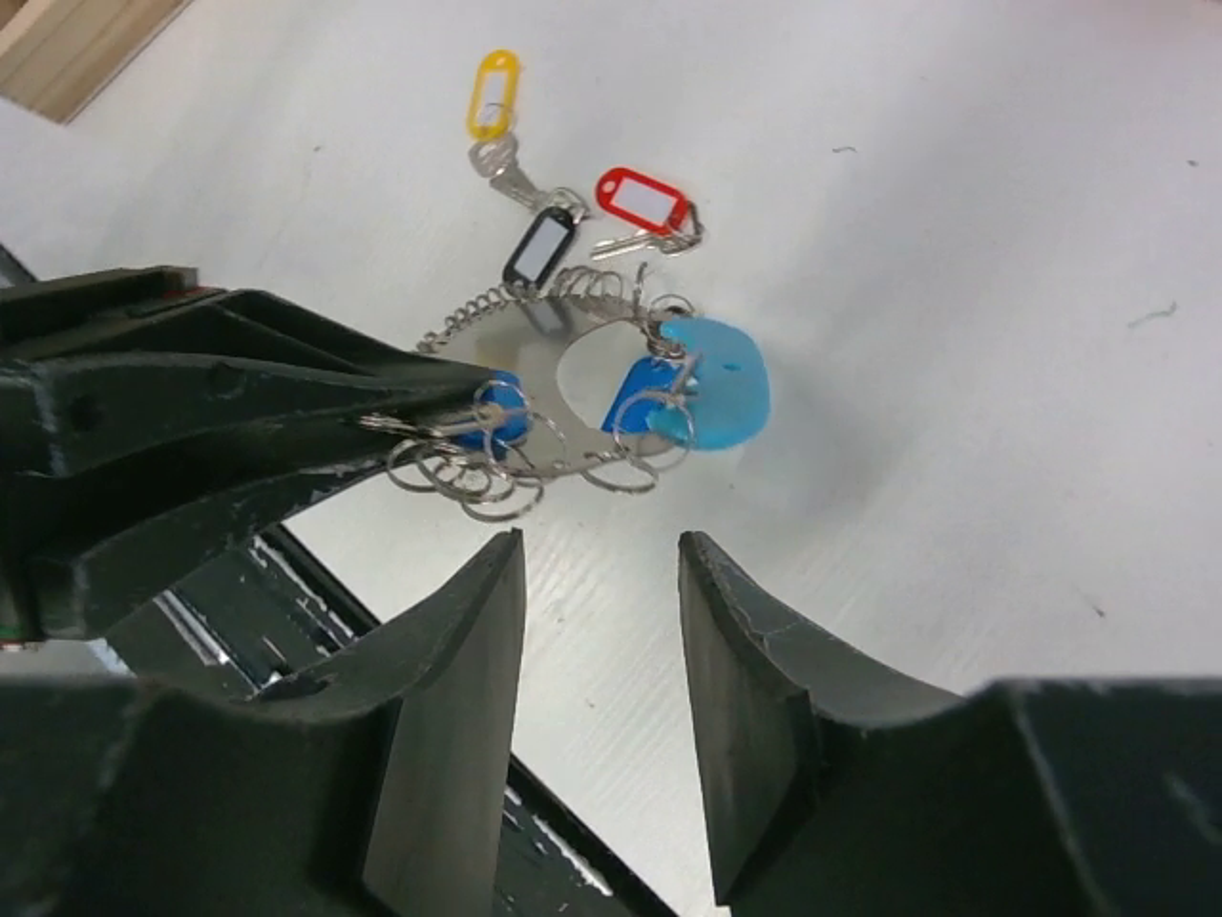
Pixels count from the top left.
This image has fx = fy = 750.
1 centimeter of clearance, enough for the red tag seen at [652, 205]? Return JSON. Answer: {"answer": false}
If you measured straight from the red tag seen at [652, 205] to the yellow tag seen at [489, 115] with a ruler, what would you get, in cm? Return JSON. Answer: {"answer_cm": 10.4}
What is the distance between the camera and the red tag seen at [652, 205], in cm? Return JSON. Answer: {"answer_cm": 34.0}
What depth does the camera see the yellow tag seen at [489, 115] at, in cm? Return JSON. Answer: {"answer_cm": 37.3}
